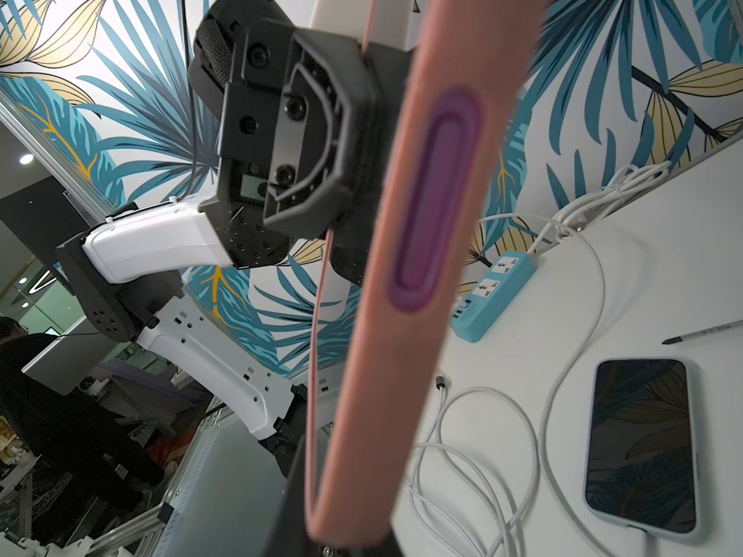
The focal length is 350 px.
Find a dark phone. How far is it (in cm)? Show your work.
Position in the image: (640, 442)
Endpoints: (640, 359), (640, 525)
Size in the image = 525 - 359 = 166 px
Real size: about 14.3 cm
Depth = focal length * real size / size in the image = 350 * 14.3 / 166 = 30.2 cm
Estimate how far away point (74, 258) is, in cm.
37.5
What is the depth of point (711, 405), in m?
0.297
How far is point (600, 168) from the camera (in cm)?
58.8
